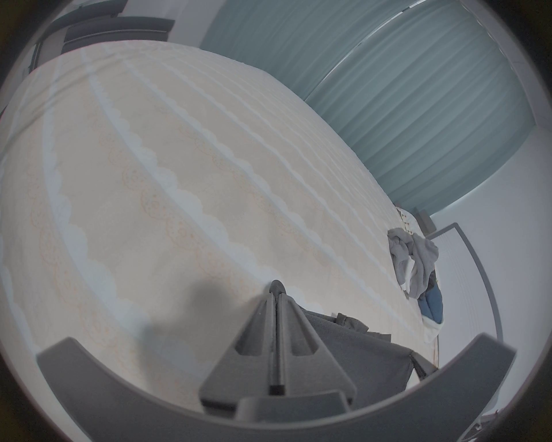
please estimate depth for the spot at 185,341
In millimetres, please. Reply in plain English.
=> From the lens, the spot at 185,341 is about 62 mm away.
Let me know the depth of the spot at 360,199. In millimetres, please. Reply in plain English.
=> Measured from the camera, the spot at 360,199 is 374 mm away.
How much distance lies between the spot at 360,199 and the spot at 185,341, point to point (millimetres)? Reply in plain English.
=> Measured in 3D, the distance from the spot at 360,199 to the spot at 185,341 is 441 mm.
